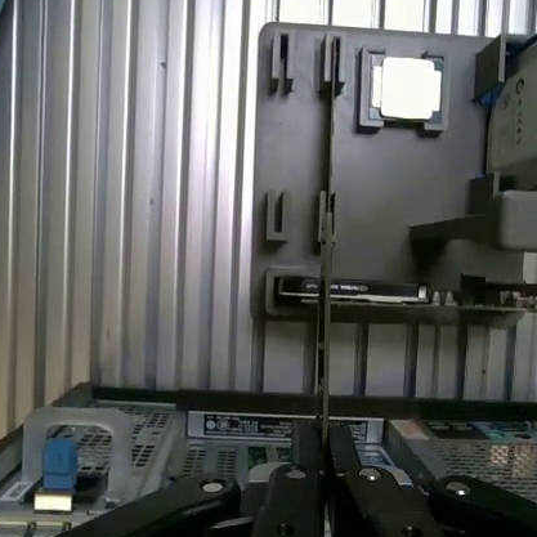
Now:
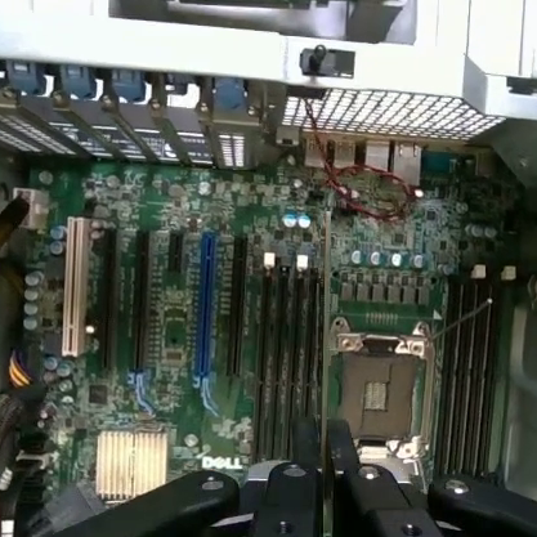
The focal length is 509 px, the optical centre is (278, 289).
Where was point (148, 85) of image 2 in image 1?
hidden
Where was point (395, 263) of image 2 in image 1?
hidden
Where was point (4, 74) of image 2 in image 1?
hidden
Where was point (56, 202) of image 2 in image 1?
hidden
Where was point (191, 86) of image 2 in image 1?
hidden
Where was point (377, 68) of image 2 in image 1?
out of view
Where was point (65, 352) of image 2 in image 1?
out of view
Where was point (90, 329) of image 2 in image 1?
out of view
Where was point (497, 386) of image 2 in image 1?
out of view
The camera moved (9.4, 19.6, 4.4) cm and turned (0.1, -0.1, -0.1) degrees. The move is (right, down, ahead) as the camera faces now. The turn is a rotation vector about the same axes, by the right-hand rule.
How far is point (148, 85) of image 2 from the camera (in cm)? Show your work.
Match in image 1: hidden, so can't triangulate
Depth: about 21.0 cm
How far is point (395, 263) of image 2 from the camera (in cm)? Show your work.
Match in image 1: hidden, so can't triangulate
Depth: about 33.2 cm
